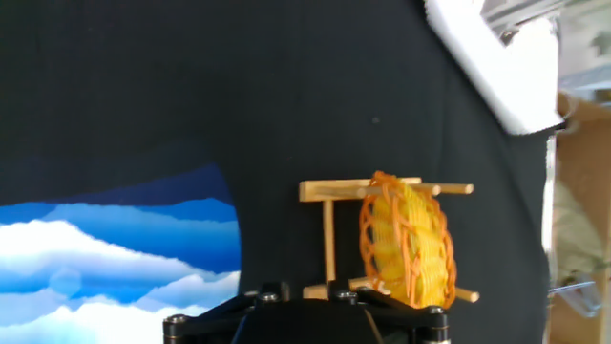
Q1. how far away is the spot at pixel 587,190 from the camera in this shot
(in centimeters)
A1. 175 centimeters

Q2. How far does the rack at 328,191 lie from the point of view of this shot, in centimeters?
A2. 46 centimeters

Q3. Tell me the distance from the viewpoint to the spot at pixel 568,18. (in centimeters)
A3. 156 centimeters

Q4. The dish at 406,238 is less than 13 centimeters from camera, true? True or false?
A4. False

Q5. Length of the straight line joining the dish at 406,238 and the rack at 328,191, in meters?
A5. 0.16 meters

